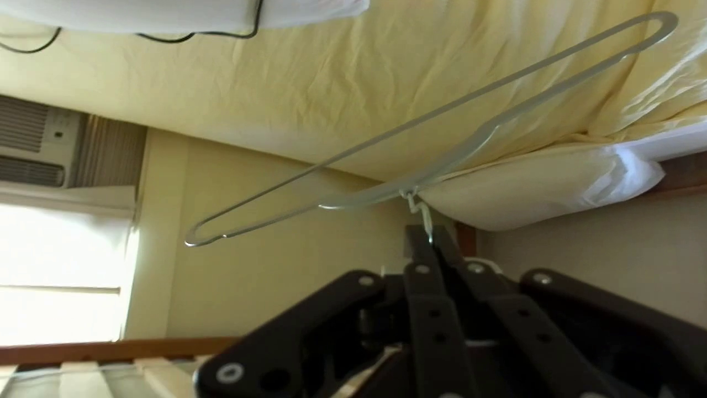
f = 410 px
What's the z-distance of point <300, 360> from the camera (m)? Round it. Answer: 0.1 m
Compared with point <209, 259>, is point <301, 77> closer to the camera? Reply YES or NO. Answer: YES
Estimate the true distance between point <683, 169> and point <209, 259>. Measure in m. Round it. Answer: 1.6 m
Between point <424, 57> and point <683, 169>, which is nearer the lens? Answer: point <424, 57>
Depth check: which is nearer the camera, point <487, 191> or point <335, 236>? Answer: point <487, 191>
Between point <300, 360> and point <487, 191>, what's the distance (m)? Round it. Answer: 1.4 m
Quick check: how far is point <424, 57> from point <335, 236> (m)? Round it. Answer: 1.0 m
